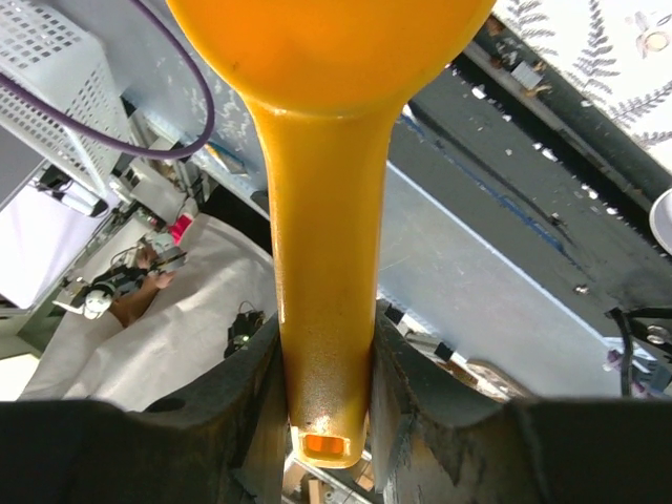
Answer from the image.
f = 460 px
Of the pair pixel (x=446, y=92) and pixel (x=249, y=170), the one farther out is pixel (x=249, y=170).
Of the pair pixel (x=18, y=359) and pixel (x=364, y=131), the one farther out is pixel (x=18, y=359).
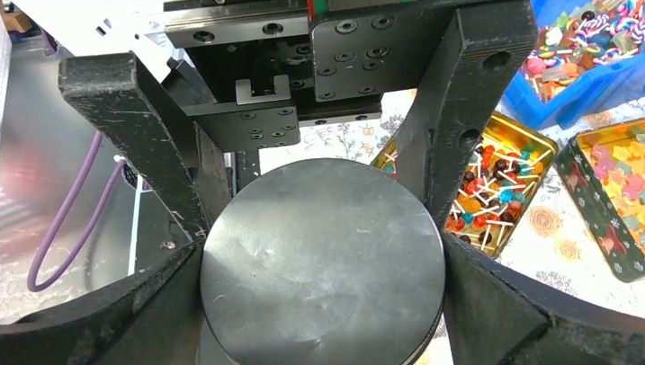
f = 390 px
Of the pair pixel (x=115, y=172) and pixel (x=25, y=81), the one farther out is pixel (x=25, y=81).
Of the pair pixel (x=462, y=345) and pixel (x=379, y=158), the one farther out is pixel (x=379, y=158).
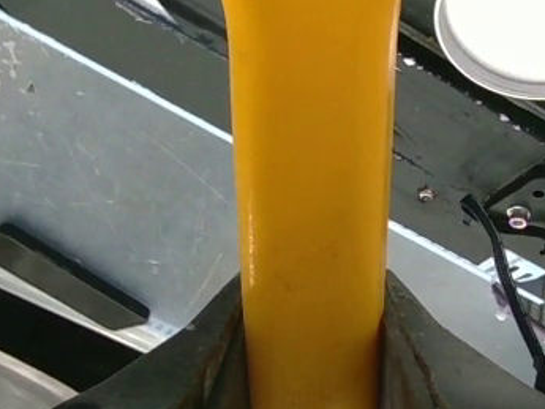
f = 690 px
Of the pair pixel (x=485, y=7) and pixel (x=108, y=365), the one farther out is pixel (x=108, y=365).
Of the pair pixel (x=379, y=76) and pixel (x=108, y=185), the one farther out is pixel (x=108, y=185).
